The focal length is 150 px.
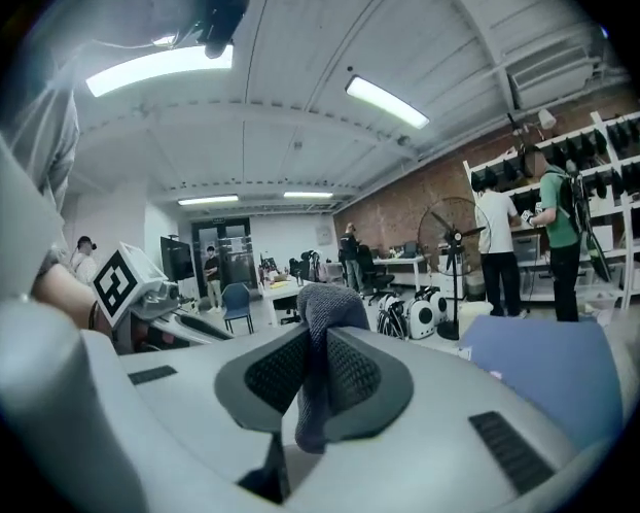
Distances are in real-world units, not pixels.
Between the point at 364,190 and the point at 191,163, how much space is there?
4092mm

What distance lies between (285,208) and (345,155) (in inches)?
107.94

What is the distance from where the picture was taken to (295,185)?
362.4 centimetres

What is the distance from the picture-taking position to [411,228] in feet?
10.151

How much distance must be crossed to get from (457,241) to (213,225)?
585.4 centimetres

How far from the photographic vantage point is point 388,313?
1.504m

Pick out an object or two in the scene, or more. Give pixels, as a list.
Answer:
- blue-grey cloth [322, 305]

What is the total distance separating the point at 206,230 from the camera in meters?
4.353

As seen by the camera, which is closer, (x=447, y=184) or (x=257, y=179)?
(x=447, y=184)

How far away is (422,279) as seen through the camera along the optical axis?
9.294 feet

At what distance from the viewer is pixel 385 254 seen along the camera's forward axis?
3.848m

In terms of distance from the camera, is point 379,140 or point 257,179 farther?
point 257,179

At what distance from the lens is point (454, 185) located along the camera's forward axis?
6.889 ft

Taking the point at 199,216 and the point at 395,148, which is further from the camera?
the point at 199,216

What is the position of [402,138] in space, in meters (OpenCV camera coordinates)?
(1.176, -1.653, 1.714)

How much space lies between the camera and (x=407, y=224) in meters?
3.153

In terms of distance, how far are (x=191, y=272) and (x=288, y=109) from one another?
3.573 m

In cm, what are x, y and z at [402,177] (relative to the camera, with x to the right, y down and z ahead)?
(187.5, -176.3, 303.4)
